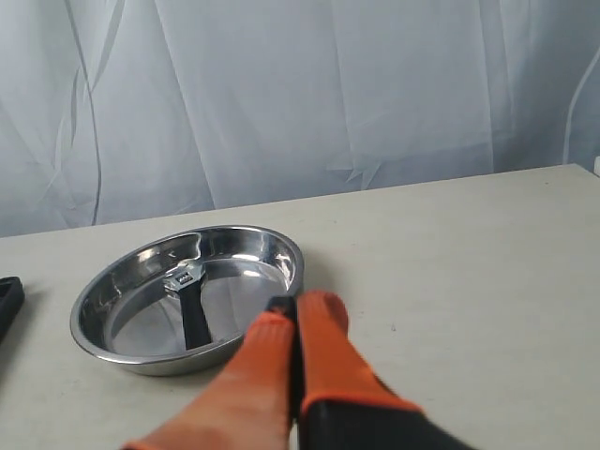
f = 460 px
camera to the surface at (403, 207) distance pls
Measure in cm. 62.0cm from the camera.
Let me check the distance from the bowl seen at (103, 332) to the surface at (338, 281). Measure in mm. I get 241mm.
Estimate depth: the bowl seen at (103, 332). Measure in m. Close to 0.461m.
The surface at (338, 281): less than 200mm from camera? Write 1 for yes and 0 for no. 0
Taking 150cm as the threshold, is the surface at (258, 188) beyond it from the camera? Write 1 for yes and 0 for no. 0
